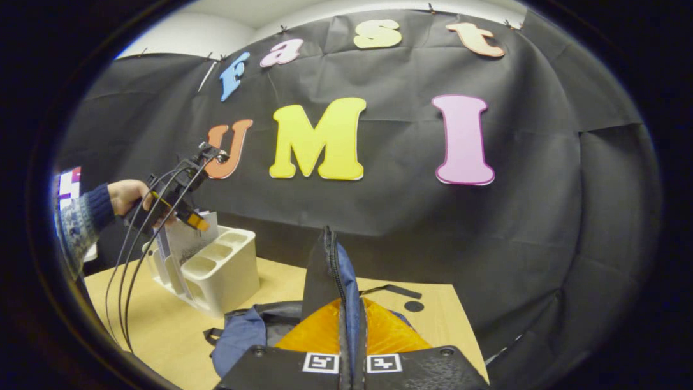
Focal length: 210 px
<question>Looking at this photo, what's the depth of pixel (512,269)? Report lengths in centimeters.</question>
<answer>41.9 centimeters</answer>
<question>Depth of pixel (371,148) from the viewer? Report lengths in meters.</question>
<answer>0.598 meters</answer>
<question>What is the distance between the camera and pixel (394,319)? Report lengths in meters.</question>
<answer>0.098 meters</answer>
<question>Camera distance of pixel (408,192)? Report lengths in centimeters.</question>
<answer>55.3 centimeters</answer>
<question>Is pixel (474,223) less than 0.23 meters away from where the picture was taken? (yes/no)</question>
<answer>no</answer>
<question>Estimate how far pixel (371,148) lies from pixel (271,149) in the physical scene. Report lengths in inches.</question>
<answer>15.0 inches</answer>
